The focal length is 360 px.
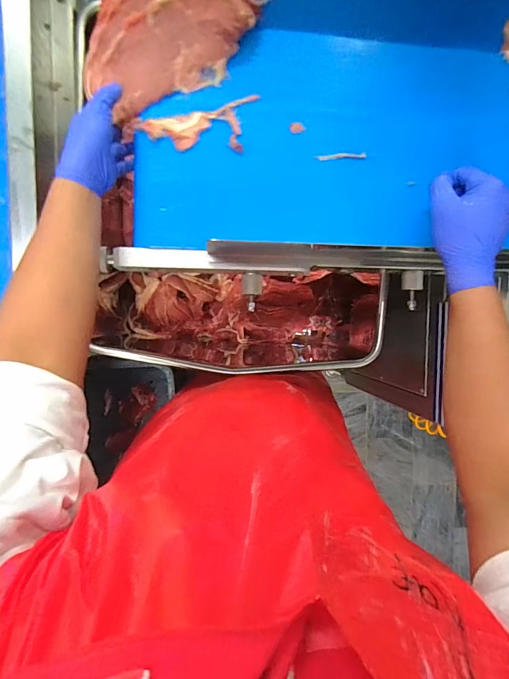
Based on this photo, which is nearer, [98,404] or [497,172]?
[497,172]

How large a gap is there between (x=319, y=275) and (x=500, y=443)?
2.438ft

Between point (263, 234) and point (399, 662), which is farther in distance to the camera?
point (263, 234)

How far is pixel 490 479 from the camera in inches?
12.99

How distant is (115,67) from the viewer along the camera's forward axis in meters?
0.45

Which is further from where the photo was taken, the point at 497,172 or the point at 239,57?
the point at 497,172

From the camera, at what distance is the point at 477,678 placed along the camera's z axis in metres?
0.17

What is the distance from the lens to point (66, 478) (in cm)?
24.4

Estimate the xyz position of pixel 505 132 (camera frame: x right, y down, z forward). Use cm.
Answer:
(35.4, -29.2, 51.5)

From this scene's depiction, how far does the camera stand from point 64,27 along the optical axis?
2.082 ft

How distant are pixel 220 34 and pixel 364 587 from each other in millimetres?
576

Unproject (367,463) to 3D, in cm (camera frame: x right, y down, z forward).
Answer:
(44.4, 48.9, 143.4)

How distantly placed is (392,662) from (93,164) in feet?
1.58

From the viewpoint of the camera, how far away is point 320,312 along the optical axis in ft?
3.76

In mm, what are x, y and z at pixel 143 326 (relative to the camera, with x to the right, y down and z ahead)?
(-332, -39, 1092)

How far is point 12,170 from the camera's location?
0.51 m

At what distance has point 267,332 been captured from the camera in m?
1.06

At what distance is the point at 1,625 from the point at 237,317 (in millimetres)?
919

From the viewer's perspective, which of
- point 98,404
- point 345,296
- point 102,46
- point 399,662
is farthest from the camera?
point 345,296

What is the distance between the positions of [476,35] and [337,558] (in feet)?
2.18

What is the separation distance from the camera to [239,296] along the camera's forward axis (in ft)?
3.39

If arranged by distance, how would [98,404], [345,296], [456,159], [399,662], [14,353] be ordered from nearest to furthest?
[399,662], [14,353], [456,159], [98,404], [345,296]

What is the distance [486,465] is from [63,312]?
42.7cm
